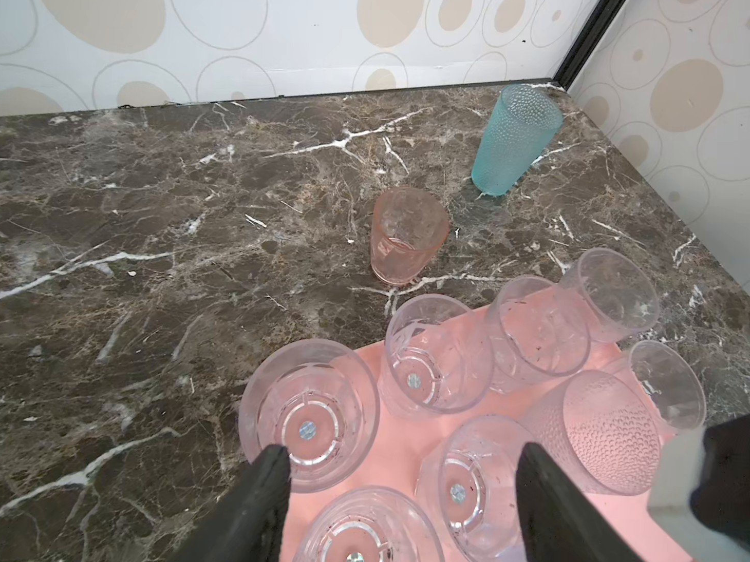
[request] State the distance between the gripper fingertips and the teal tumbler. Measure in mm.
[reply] 403 millimeters
